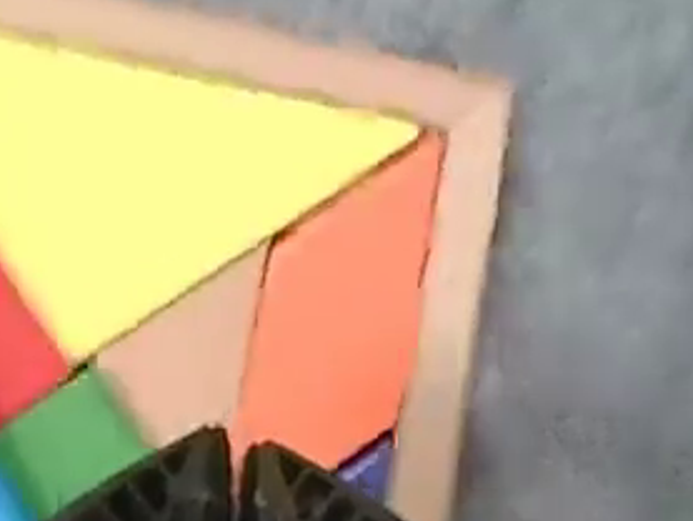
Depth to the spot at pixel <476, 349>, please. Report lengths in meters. 0.199 m.
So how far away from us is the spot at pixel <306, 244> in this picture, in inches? That's 7.4 in.
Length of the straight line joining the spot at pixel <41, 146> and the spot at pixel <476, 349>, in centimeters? I'd say 8.1 cm.
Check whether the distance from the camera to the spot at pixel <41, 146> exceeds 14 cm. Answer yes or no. yes
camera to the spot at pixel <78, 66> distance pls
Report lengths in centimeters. Looks like 18.3 cm.
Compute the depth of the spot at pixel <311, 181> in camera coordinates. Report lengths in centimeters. I'd estimate 18.8 cm.
